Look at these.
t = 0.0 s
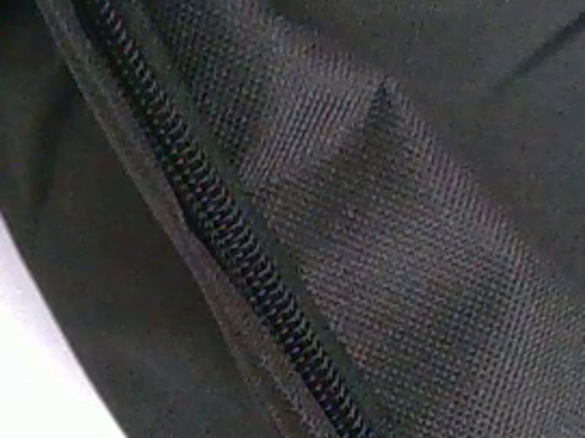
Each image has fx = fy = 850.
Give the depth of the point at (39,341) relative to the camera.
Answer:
24.8cm
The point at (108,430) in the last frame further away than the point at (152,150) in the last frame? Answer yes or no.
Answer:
Yes
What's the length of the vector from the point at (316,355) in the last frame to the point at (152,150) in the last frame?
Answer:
3.7cm
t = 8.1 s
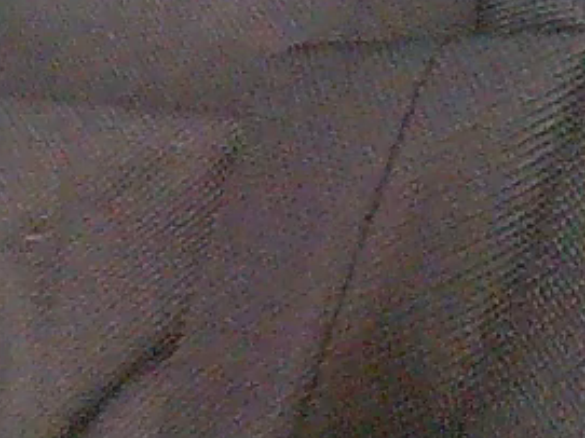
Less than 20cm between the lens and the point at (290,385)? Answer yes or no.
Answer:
Yes
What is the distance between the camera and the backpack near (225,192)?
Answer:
10.3cm
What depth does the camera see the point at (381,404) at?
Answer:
9.0cm
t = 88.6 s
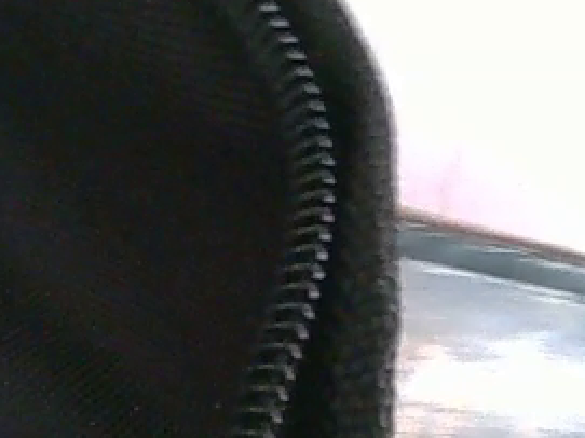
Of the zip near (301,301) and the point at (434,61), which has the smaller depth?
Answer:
The zip near (301,301)
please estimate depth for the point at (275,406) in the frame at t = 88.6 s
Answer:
7.3cm
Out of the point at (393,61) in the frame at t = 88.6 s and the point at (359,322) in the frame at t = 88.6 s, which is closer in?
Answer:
The point at (359,322) in the frame at t = 88.6 s
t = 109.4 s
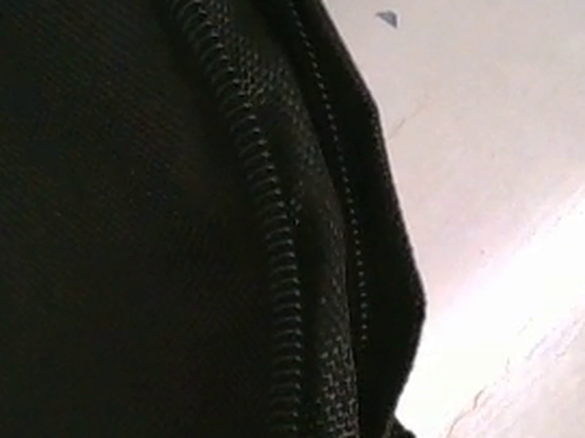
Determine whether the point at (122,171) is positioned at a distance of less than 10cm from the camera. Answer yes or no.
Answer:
No
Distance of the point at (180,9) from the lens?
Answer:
13.7cm
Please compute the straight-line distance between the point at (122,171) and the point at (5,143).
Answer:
2.6cm
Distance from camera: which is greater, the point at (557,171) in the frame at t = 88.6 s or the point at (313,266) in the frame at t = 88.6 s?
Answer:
The point at (557,171) in the frame at t = 88.6 s
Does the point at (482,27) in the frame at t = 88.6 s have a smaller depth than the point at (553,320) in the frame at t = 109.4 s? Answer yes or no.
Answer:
No
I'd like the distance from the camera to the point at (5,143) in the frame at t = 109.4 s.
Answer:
16.3cm
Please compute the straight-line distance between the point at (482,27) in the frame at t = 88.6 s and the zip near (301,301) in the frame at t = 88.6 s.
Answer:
49.4cm
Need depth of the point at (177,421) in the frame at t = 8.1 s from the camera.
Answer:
9.8cm
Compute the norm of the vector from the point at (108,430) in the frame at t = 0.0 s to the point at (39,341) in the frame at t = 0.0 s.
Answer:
3.4cm
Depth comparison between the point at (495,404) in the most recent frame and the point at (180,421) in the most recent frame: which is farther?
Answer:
The point at (495,404) in the most recent frame
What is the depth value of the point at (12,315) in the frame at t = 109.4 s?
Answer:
15.9cm
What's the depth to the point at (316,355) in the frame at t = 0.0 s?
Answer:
11.6cm
